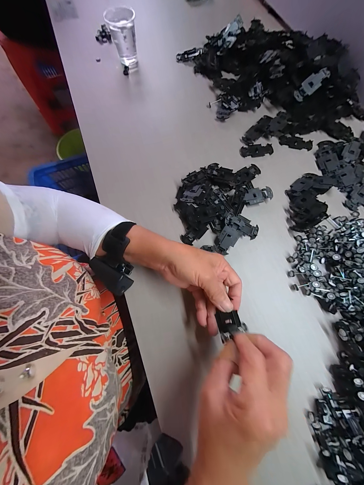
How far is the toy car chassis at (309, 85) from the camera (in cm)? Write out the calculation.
Opposite edges: (295, 99), (327, 69)
Physical size ~ 8.8 cm
Size in pixels = sqrt((327 - 295)**2 + (99 - 69)**2) = 44 px
Focal length ~ 170 px
Distance = focal length * physical size / size in pixels = 170 * 8.8 / 44 = 34.0 cm
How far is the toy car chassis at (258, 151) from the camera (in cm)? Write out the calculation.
Opposite edges: (239, 153), (272, 148)
Physical size ~ 6.8 cm
Size in pixels = sqrt((272 - 239)**2 + (153 - 148)**2) = 33 px
Distance = focal length * physical size / size in pixels = 170 * 6.8 / 33 = 35.0 cm
